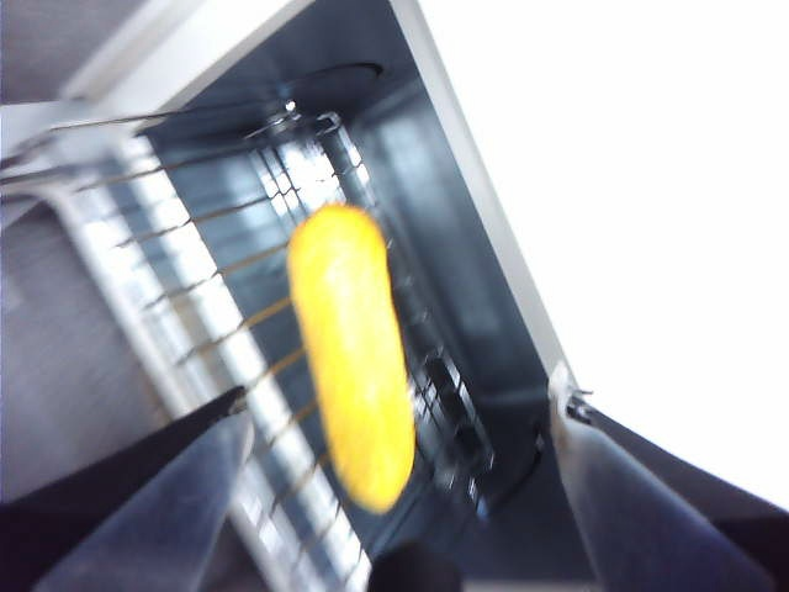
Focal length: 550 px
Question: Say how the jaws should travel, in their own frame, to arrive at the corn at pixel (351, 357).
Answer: It's 2.2cm to the left, 3.8cm down and 9.5cm forward in the gripper's frame.

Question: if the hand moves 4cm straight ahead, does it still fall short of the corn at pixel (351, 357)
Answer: yes

